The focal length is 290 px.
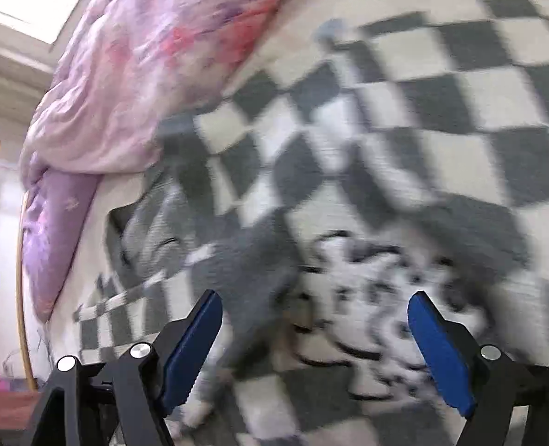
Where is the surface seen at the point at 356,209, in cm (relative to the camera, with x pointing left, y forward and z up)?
(-5.1, 17.2, 0.9)

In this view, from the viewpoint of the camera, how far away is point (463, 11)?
0.479ft

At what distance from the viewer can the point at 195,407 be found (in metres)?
0.23

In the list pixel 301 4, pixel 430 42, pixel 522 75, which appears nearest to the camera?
pixel 522 75

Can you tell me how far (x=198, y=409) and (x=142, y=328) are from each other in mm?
126

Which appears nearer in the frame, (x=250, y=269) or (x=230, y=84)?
(x=250, y=269)

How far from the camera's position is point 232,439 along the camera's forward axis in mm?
200

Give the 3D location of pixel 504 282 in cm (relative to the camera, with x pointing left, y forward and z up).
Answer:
(-12.2, 11.4, -3.3)

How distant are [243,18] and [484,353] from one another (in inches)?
13.84

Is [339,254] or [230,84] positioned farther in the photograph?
[230,84]

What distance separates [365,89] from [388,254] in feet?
0.38

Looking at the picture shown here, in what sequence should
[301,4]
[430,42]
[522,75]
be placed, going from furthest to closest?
1. [301,4]
2. [430,42]
3. [522,75]

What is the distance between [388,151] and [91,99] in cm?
47.7

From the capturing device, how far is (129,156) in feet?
1.27

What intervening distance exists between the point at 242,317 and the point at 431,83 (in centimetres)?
22.0

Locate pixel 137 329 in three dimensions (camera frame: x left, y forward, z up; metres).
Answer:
(0.174, 0.310, -0.130)

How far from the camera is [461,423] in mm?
105

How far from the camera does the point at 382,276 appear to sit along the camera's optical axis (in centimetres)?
15.7

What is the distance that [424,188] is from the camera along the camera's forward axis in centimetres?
14.8

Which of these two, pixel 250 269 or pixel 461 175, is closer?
pixel 461 175

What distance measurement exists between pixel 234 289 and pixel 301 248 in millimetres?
69

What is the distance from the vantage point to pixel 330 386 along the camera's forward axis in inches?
6.41

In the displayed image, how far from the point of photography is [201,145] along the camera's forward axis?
271 millimetres
